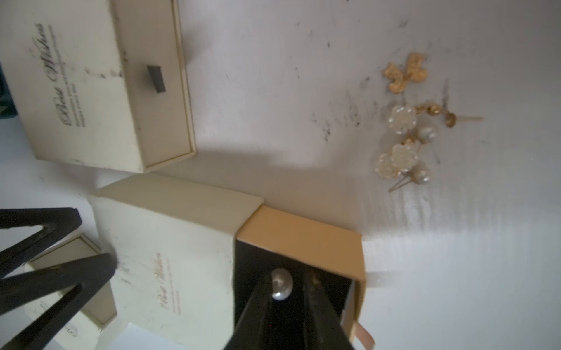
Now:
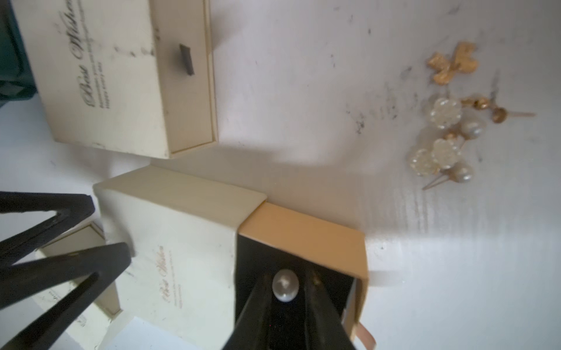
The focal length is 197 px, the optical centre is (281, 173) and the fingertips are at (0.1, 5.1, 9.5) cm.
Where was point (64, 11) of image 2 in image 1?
[37, 37]
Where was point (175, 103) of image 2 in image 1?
[147, 119]
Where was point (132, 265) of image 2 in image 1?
[128, 273]
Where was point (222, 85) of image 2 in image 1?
[196, 98]
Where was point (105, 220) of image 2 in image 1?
[101, 229]
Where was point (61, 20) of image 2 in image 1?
[35, 46]
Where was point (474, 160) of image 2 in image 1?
[432, 162]
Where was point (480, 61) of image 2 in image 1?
[429, 70]
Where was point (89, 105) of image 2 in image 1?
[66, 124]
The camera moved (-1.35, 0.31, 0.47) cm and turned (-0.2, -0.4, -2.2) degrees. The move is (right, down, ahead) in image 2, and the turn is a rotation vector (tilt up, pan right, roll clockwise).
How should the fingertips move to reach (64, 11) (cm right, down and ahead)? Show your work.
Same point in image 1: (37, 37)
Lens distortion: small
With the camera's turn undone = (37, 37) rotated by (0.2, 0.4, 2.2) degrees = (45, 28)
Shift in x = 45 - 64 = -19 px
Pixels from centre = 45 - 281 = -236 px
Depth = (focal length · move right - pixels from centre · move ahead) / shift = (197 · (-1.35) - (-236) · 0.47) / (-19) = (-265.95 - (-110.92)) / (-19) = -155.03 / (-19) = 8.2 cm
Right of the camera ≈ -9.1 cm
Down from the camera ≈ -6.3 cm
Offset = (right, down, depth) - fingertips = (-9.1, -6.3, 8.2) - (0.1, 5.1, 9.5) = (-9.2, -11.4, -1.3) cm
Is that point where the fingertips would close? no
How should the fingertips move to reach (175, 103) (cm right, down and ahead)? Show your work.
Same point in image 1: (147, 119)
Lens distortion: small
With the camera's turn undone = (147, 119) rotated by (0.2, 0.4, 2.2) degrees = (151, 113)
Shift in x = 151 - 175 = -24 px
Pixels from centre = 151 - 281 = -130 px
Depth = (focal length · move right - pixels from centre · move ahead) / shift = (197 · (-1.35) - (-130) · 0.47) / (-24) = (-265.95 - (-61.1)) / (-24) = -204.85 / (-24) = 8.5 cm
Right of the camera ≈ -4.6 cm
Down from the camera ≈ -2.8 cm
Offset = (right, down, depth) - fingertips = (-4.6, -2.8, 8.5) - (0.1, 5.1, 9.5) = (-4.7, -7.9, -1.0) cm
Is that point where the fingertips would close? no
